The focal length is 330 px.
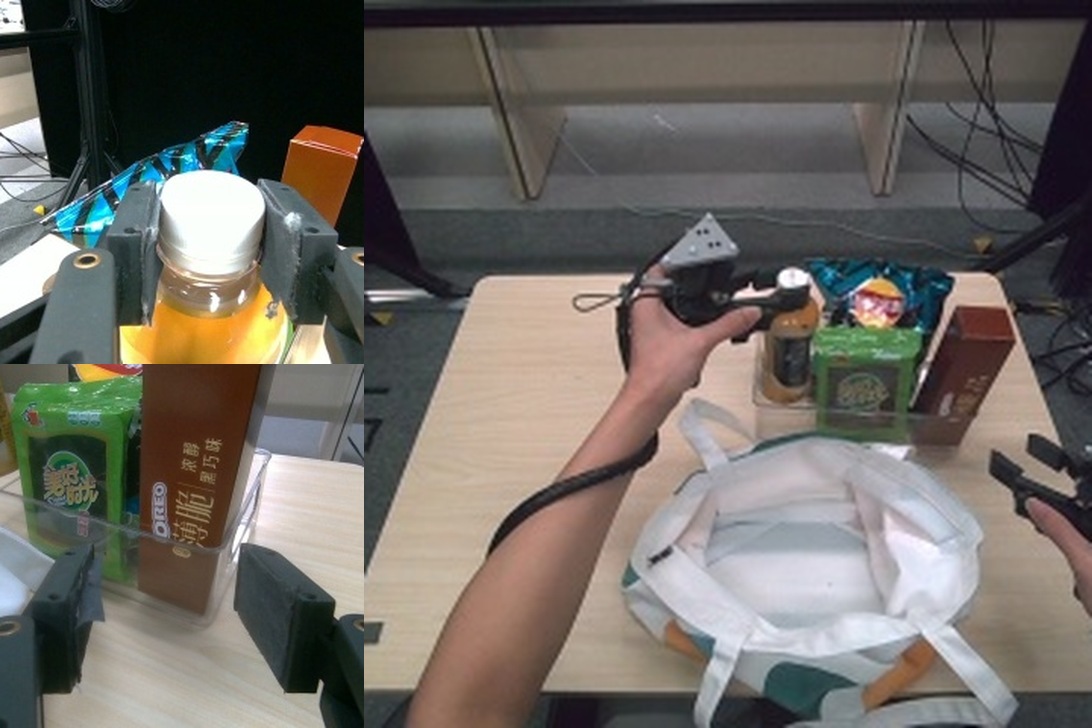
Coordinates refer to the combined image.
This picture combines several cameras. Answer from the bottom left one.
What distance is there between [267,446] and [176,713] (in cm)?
203.9

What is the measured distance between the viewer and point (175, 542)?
20.8 centimetres

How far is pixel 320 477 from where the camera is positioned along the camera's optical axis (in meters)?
0.444

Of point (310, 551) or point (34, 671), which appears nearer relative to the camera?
point (34, 671)

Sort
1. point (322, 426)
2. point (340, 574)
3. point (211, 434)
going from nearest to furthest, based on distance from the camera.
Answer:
point (211, 434), point (340, 574), point (322, 426)

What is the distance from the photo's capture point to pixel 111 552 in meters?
0.240

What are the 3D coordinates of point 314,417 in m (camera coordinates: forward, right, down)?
(1.488, 0.556, -0.546)

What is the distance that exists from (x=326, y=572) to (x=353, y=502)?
0.131 meters

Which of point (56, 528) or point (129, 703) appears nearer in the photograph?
point (129, 703)

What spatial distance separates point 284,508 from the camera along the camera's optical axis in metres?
0.385

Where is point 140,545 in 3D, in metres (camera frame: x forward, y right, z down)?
(0.222, -0.029, -0.001)

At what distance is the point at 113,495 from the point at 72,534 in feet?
0.153

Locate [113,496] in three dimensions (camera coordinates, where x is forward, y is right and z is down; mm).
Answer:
(234, -50, -36)

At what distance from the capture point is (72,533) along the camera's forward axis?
0.244 m

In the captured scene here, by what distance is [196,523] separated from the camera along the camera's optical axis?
0.648ft

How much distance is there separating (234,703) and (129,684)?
6.7 centimetres

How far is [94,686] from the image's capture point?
213mm

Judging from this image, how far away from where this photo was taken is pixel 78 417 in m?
0.217

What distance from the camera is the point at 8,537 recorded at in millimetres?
154

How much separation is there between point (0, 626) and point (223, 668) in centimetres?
19.3

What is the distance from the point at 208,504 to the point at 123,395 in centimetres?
9.8

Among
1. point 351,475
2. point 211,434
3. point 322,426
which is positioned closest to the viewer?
point 211,434

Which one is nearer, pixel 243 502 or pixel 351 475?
pixel 243 502
